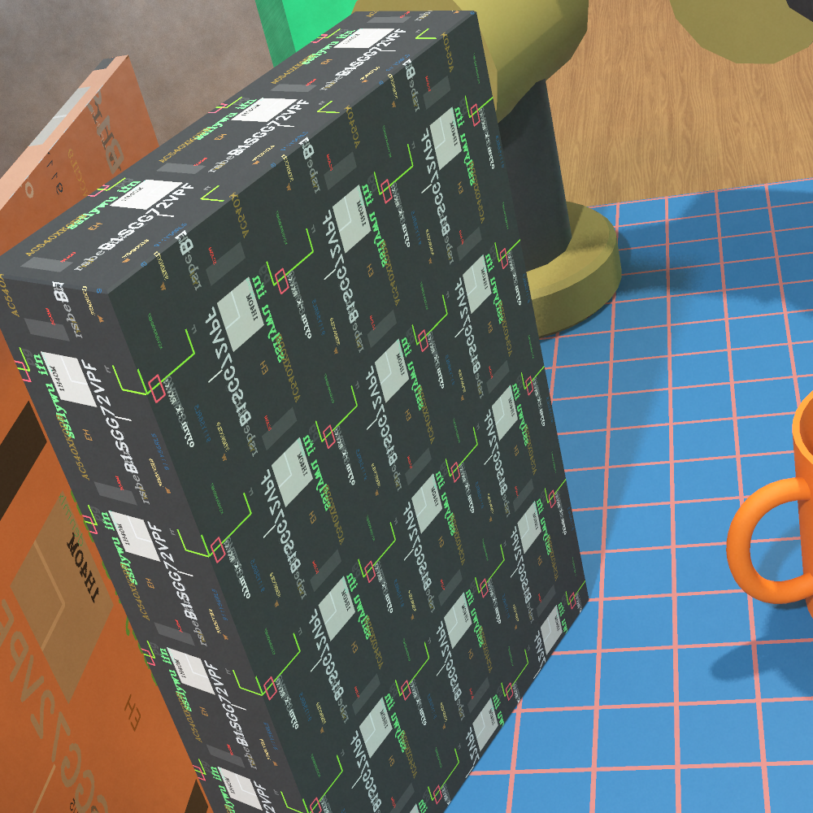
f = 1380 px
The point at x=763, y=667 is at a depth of 610 mm.
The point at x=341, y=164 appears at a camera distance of 457 mm.
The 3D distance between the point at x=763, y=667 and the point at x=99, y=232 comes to 358 mm.
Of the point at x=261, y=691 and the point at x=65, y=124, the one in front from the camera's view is the point at x=261, y=691.
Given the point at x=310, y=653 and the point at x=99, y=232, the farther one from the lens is the point at x=310, y=653.
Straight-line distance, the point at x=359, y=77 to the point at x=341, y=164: 39 mm.
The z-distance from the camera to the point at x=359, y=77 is 476 mm.
